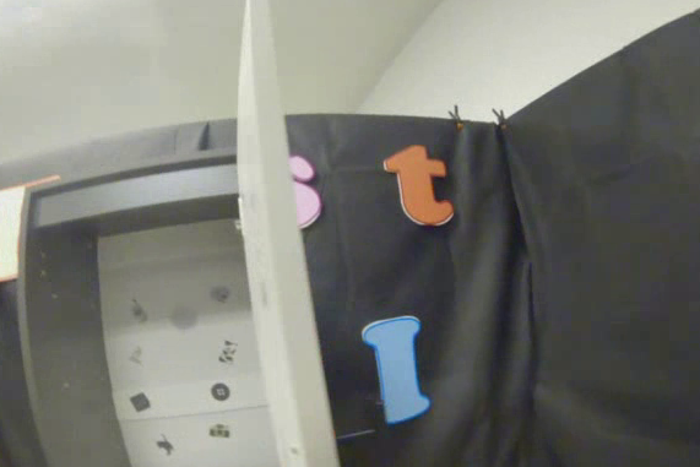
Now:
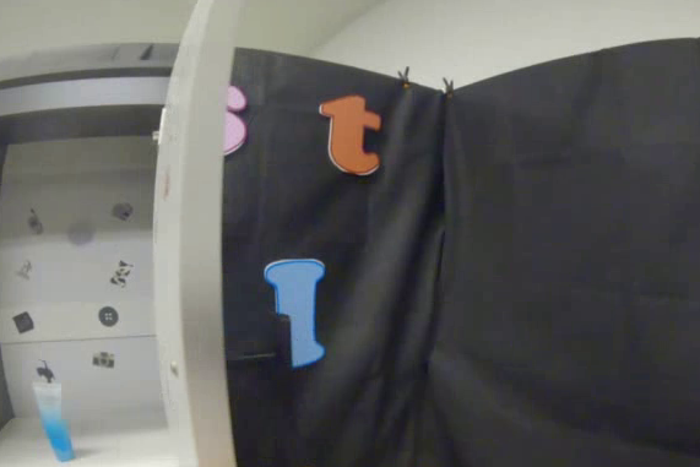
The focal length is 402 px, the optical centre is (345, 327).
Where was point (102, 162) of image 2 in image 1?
[191, 249]
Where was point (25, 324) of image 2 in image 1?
[141, 403]
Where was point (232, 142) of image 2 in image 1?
[307, 214]
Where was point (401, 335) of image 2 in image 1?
[506, 375]
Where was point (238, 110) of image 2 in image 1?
[307, 180]
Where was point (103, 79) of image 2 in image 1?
[172, 173]
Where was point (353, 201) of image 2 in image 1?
[437, 252]
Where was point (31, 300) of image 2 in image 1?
[145, 382]
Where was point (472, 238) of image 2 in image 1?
[557, 268]
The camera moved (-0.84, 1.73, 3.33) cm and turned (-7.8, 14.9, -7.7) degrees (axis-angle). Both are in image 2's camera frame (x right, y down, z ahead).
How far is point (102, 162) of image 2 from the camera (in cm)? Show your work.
Match in image 1: (191, 249)
Lens distortion: too large to triangulate
Depth ≈ 61.1 cm
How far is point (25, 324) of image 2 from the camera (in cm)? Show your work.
Match in image 1: (141, 403)
Lens distortion: too large to triangulate
Depth ≈ 57.1 cm
